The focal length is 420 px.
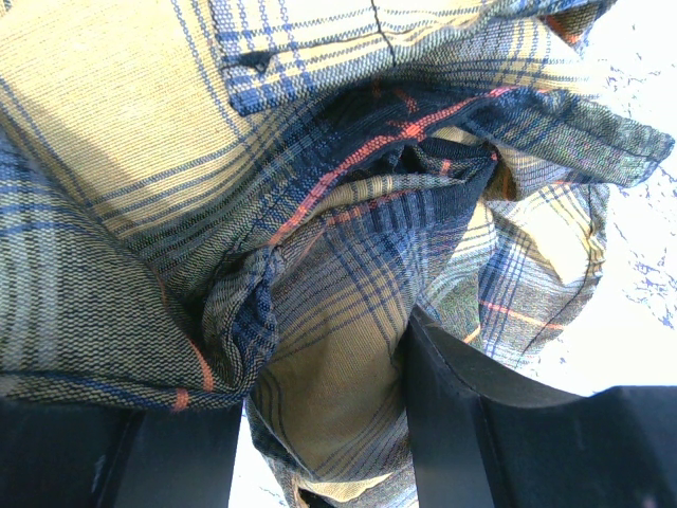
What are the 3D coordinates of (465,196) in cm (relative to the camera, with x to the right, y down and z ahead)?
(3.3, -1.7, 11.0)

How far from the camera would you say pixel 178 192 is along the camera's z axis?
7.6cm

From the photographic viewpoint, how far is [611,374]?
0.698ft

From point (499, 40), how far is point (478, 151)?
0.03 m

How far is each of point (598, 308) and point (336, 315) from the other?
0.16 m

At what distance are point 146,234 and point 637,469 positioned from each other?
0.08 m

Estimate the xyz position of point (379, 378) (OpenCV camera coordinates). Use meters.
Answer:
(0.010, 0.031, 0.109)

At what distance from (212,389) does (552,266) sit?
148 mm

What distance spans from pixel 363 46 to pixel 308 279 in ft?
0.17

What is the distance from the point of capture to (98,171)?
0.07 m

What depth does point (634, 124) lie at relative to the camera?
98 millimetres

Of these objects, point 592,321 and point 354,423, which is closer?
point 354,423

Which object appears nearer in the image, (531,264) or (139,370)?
(139,370)

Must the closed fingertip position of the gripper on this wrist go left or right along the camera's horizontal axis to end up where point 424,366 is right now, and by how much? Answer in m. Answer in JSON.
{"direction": "right", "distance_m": 0.024}

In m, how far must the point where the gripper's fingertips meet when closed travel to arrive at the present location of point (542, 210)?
0.09

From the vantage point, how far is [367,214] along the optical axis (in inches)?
3.81

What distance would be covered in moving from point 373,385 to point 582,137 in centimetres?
7.9

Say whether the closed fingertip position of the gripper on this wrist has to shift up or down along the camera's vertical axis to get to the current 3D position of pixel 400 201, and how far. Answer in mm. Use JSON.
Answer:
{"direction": "up", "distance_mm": 32}

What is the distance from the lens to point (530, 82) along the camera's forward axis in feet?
0.29

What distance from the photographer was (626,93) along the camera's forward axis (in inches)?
7.02

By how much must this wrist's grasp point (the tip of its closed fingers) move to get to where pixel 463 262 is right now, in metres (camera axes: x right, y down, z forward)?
(0.055, -0.017, 0.015)

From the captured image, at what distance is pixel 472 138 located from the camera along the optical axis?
0.10 metres

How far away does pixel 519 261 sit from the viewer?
17.9 centimetres

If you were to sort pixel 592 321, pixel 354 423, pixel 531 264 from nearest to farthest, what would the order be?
pixel 354 423
pixel 531 264
pixel 592 321

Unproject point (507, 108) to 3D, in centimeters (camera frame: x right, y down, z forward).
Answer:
(3.6, -3.3, 8.9)

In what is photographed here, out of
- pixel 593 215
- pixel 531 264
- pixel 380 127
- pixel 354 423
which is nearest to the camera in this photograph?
pixel 380 127

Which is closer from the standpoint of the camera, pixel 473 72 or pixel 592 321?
pixel 473 72
